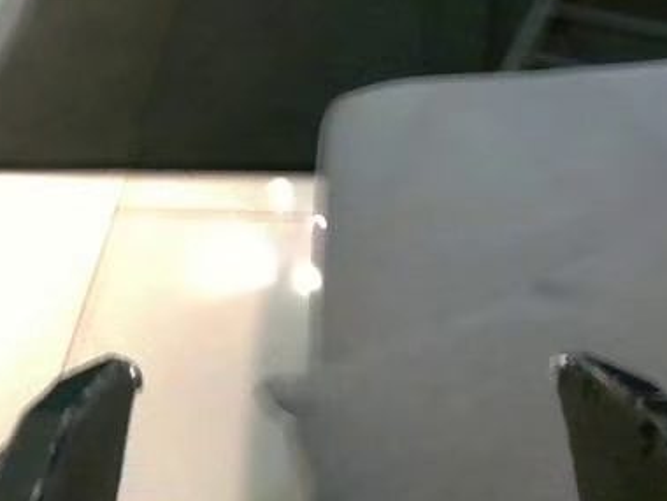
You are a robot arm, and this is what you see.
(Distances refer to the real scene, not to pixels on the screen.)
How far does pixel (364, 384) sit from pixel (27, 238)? Roughly 83 centimetres in a straight line.
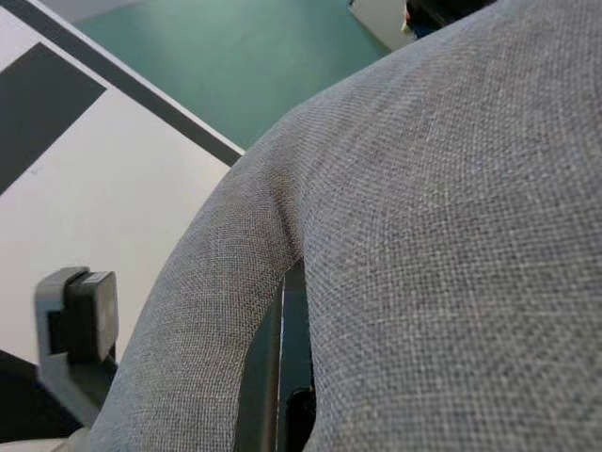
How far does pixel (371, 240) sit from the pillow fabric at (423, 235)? Roughly 1 centimetre in a straight line.
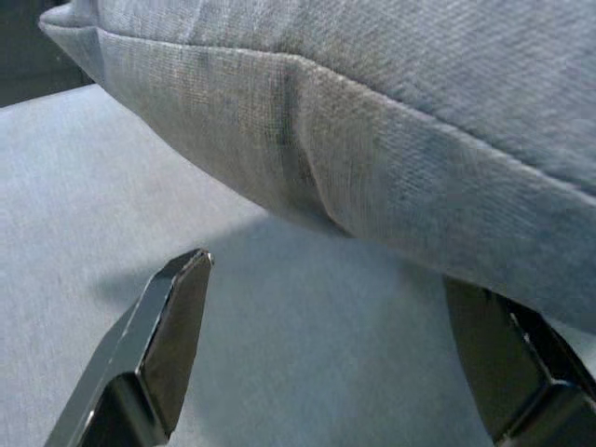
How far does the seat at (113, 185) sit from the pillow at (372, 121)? Roughly 35 centimetres in a straight line.
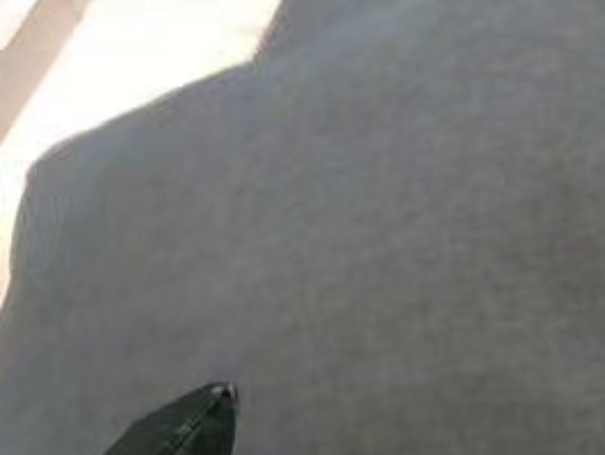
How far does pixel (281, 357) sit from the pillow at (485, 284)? Roughly 7 centimetres in a straight line.
